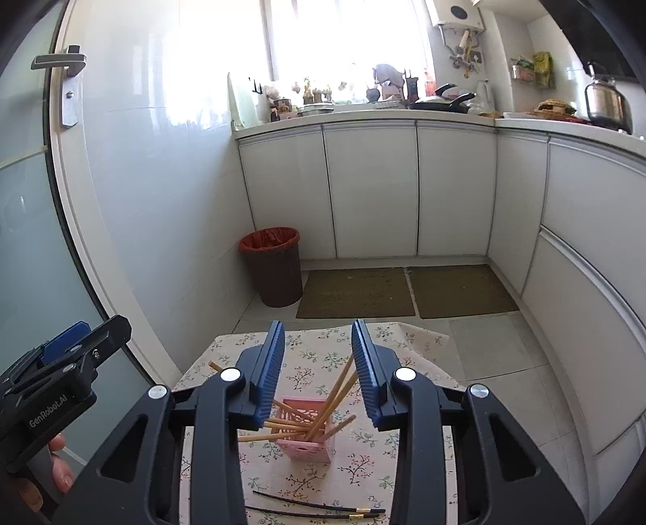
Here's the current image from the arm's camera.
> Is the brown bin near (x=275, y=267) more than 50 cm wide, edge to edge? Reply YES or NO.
NO
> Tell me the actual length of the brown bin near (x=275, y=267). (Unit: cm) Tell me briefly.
That's around 37.4 cm.
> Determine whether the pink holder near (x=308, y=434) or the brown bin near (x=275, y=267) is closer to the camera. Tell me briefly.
It's the pink holder.
